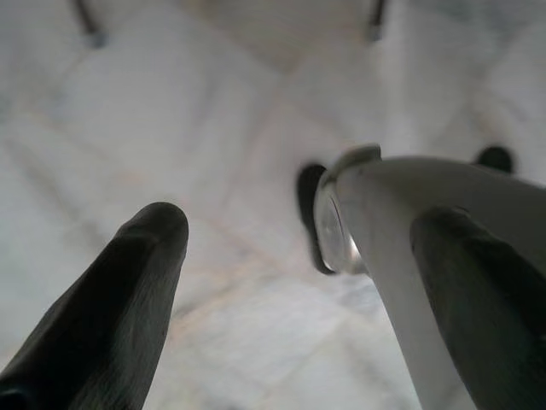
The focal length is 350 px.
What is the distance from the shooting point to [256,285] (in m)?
0.619

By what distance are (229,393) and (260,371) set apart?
0.074 meters

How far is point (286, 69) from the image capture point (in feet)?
1.883

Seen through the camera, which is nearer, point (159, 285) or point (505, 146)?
point (159, 285)

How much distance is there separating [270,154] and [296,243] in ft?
0.533

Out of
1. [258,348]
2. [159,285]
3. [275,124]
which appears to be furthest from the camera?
[258,348]

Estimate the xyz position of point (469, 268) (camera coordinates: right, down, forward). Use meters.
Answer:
(0.042, 0.014, 0.073)

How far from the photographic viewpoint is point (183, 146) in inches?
23.25

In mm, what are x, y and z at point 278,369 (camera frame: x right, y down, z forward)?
(8, 308, 642)

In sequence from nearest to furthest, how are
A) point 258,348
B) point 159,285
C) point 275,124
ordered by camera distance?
1. point 159,285
2. point 275,124
3. point 258,348

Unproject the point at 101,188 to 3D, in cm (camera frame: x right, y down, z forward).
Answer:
(-30.1, -2.8, 60.3)

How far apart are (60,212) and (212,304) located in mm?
314

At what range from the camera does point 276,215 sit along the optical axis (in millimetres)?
602

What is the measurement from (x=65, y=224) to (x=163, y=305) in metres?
0.633

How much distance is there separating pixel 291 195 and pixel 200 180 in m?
0.158

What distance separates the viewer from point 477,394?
2.96 inches

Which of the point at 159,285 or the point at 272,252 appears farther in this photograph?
the point at 272,252

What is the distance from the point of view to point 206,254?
2.014 feet

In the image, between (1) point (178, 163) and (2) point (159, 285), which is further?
(1) point (178, 163)

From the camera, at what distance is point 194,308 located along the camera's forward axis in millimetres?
628

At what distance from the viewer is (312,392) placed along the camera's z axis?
0.648m

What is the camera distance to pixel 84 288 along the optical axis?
0.062 m

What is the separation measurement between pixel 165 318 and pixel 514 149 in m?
0.678
